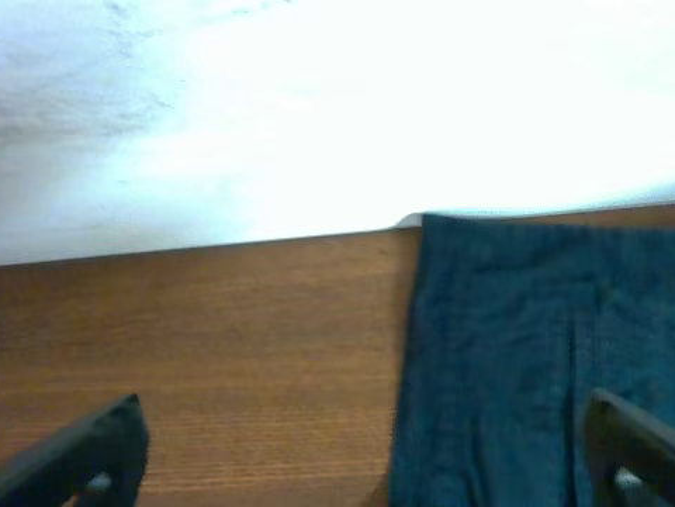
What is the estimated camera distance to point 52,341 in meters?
0.309

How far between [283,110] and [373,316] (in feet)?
0.461

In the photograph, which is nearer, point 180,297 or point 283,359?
point 283,359

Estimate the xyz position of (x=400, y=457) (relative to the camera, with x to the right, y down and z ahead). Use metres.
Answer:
(0.035, 0.114, 0.254)

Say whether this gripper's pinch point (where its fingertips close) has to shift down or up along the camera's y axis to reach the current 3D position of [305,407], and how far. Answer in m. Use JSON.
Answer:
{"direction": "down", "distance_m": 0.057}

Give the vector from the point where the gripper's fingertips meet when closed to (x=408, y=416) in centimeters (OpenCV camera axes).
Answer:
(3.6, 6.1, 16.8)

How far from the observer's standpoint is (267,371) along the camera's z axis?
28.4cm

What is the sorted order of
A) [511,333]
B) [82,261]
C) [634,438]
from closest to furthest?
[634,438]
[511,333]
[82,261]

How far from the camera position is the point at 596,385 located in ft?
0.837

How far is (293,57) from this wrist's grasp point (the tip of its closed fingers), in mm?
149

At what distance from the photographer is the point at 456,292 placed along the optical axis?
0.291 m

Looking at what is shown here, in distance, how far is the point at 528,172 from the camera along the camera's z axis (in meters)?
0.270

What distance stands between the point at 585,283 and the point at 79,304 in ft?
1.101

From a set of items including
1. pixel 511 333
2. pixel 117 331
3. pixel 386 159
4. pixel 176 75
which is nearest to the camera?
pixel 176 75

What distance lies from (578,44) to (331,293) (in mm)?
195

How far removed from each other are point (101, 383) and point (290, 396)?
4.71 inches

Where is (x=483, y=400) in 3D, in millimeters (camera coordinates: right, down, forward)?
(85, 86, 260)

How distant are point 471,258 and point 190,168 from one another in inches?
7.16

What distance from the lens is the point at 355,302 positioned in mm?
298

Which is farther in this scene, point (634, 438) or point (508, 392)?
point (508, 392)

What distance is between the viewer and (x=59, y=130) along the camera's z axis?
21.9 cm

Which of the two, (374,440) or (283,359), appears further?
(283,359)

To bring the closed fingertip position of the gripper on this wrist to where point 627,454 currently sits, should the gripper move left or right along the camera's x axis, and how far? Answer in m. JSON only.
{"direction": "right", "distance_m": 0.045}

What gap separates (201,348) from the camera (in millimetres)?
296

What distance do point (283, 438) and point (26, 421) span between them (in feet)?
0.522

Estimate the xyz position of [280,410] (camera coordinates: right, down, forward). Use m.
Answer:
(-0.033, 0.093, 0.273)

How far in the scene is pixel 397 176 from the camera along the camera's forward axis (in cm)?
26.8
